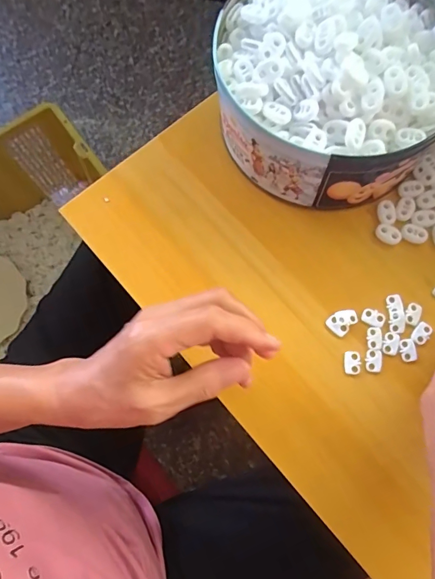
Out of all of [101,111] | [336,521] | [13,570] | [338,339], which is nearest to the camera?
[13,570]

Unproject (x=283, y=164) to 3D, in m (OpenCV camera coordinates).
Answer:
(0.052, -0.096, 0.326)

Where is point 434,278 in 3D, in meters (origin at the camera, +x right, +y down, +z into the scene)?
(0.186, -0.009, 0.347)

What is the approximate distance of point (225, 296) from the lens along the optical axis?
0.894 feet

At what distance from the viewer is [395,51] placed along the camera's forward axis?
0.309m

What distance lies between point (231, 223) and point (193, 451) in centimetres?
59.4

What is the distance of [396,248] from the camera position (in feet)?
1.163

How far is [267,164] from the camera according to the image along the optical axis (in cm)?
33.8

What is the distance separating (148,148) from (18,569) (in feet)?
1.095

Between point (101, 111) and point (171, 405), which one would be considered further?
point (101, 111)

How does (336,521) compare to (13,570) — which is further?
(336,521)

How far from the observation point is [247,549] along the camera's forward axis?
0.363m

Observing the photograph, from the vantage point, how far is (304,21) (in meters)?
0.317

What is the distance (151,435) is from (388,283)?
629 millimetres

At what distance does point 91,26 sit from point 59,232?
0.572 m

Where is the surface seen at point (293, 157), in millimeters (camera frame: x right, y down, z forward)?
(57, -98, 313)

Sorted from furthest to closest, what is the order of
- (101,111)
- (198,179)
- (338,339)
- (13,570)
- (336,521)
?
(101,111)
(198,179)
(338,339)
(336,521)
(13,570)

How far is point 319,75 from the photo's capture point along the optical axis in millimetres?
308

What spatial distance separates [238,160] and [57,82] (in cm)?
87.4

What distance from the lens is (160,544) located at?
1.279 feet

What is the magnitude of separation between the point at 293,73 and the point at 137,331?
0.223 metres

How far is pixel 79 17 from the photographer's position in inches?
42.78

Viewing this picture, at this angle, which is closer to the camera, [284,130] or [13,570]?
[13,570]
